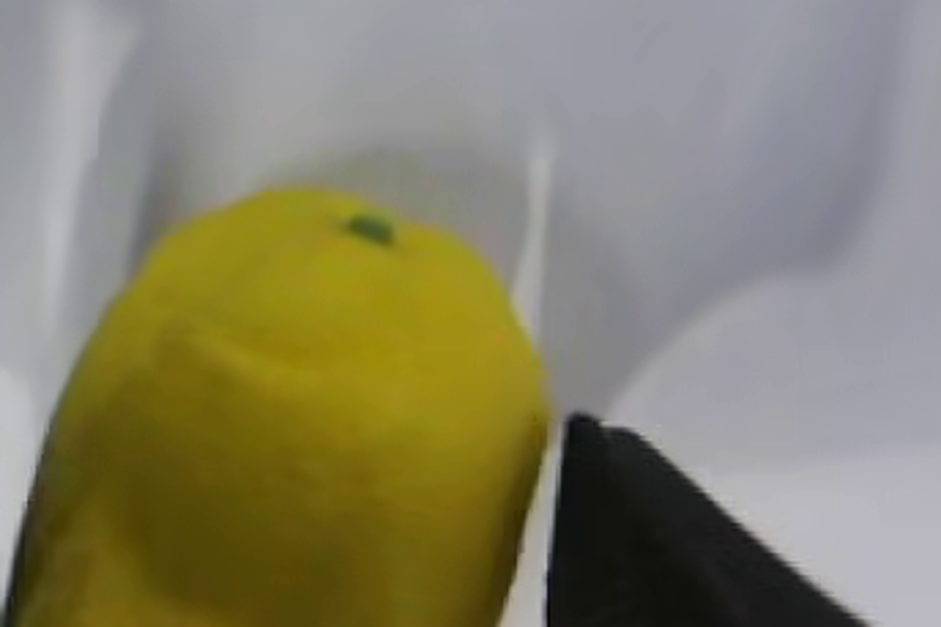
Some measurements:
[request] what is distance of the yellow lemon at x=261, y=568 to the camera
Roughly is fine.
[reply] That's 11 cm.
